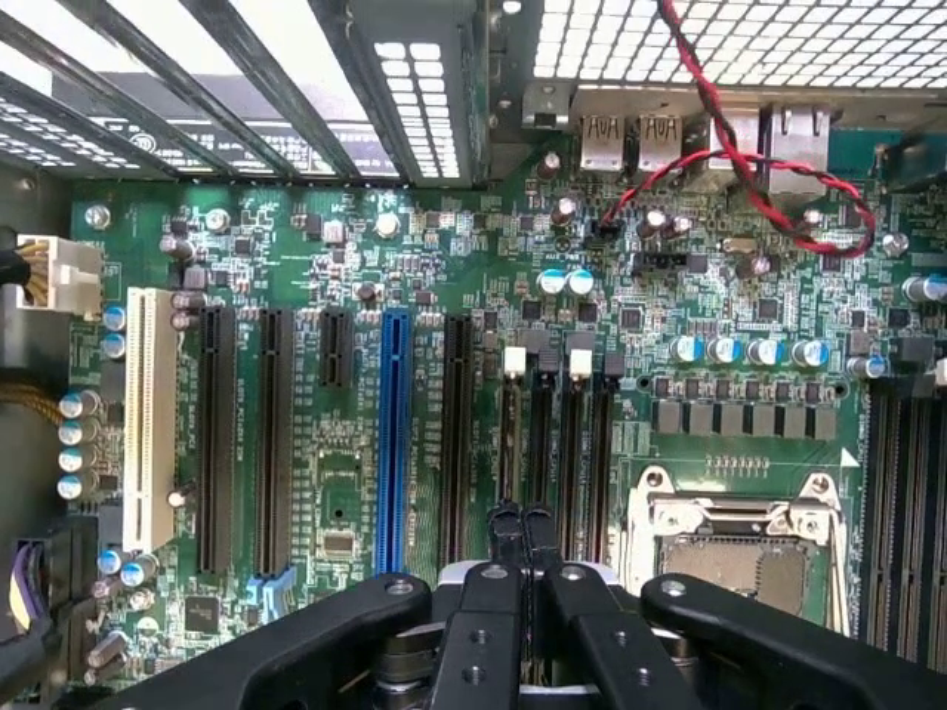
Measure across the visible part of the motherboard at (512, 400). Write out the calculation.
Physical size: about 27.0 cm
Edges: (73, 432), (885, 374)
Size in pixels = sqrt((885 - 73)^2 + (432 - 374)^2) = 814 px
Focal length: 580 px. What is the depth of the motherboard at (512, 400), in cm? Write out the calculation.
Depth = focal length * physical size / size in pixels = 580 * 27.0 / 814 = 19.2 cm
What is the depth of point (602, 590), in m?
0.105
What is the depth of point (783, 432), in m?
0.190
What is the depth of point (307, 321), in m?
0.199
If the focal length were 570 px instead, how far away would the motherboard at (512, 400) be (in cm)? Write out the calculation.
Depth = focal length * physical size / size in pixels = 570 * 27.0 / 814 = 18.9 cm
